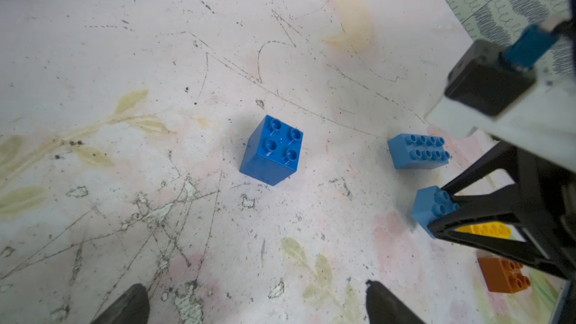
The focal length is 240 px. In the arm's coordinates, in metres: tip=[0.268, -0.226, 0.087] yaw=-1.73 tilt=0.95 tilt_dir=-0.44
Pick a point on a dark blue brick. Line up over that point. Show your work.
Dark blue brick: at (270, 151)
Where the gripper would land: (218, 289)
Gap right in the image ≈ 0.021 m
Gap up in the image ≈ 0.078 m
Image right, in the arm's axes = (cos(yaw), sin(yaw)) = (cos(-1.73), sin(-1.73)) = (-0.159, -0.987)
Image up, in the arm's axes = (-sin(yaw), cos(yaw)) = (0.987, -0.159)
Move = gap right × image right + gap up × image up = 0.021 × (-0.159, -0.987) + 0.078 × (0.987, -0.159) = (0.074, -0.033) m
New position = tip + move = (0.268, -0.226) + (0.074, -0.033) = (0.342, -0.259) m
Length of the move = √(0.074² + (-0.033)²) = 0.081 m
Lined up before moving (within 0.02 m)? 0.081 ≥ 0.02, so no
